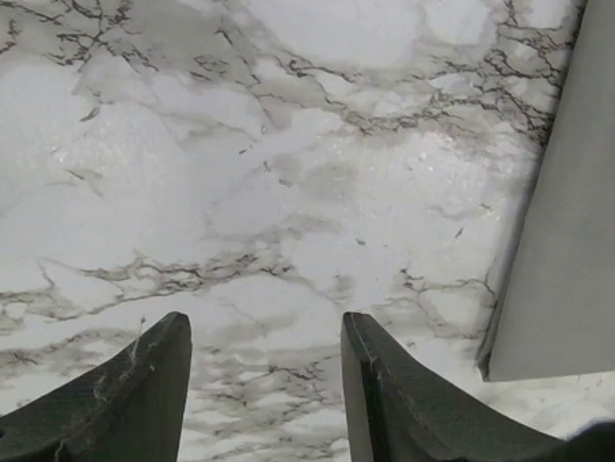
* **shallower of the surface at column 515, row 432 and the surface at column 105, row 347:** The surface at column 515, row 432.
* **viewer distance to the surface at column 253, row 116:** 261 millimetres.
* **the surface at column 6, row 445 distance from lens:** 67 millimetres.
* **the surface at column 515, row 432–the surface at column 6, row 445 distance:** 63 millimetres.
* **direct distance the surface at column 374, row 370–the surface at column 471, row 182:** 220 millimetres.
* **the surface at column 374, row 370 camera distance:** 104 millimetres.
